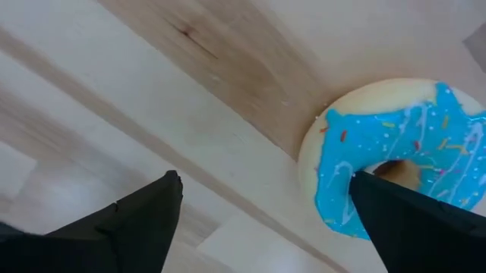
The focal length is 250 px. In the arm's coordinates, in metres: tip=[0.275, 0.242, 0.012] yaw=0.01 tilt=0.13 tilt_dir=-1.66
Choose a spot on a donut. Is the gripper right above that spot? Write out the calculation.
Donut: pixel (408, 120)
Where the gripper would land: (264, 154)
Gap right in the image ≈ 0.053 m
Gap up in the image ≈ 0.029 m
Image right, in the arm's axes = (cos(yaw), sin(yaw)) = (cos(0.01), sin(0.01)) = (1.000, 0.010)
Image up, in the arm's axes = (-sin(yaw), cos(yaw)) = (-0.010, 1.000)
Move = gap right * image right + gap up * image up = 0.053 * (1.000, 0.010) + 0.029 * (-0.010, 1.000) = (0.053, 0.030) m
Goal = tip + move = (0.275, 0.242) + (0.053, 0.030) = (0.328, 0.272) m
Length of the move = sqrt(0.053^2 + 0.030^2) = 0.061 m
Lined up (within 0.02 m)? 0.061 >= 0.02, so no
